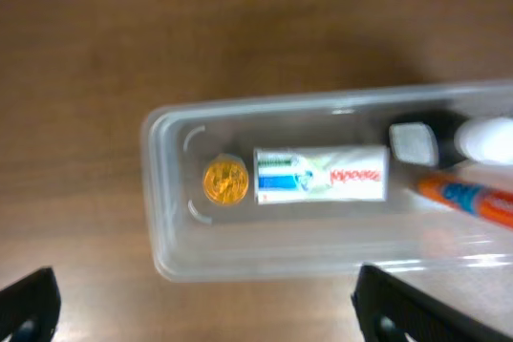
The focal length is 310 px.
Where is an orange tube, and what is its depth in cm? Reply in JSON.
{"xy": [486, 202], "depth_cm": 24.3}
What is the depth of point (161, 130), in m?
0.245
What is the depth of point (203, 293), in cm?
35.7
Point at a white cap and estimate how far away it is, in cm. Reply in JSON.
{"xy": [486, 135], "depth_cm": 21.3}
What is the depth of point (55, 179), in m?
0.345
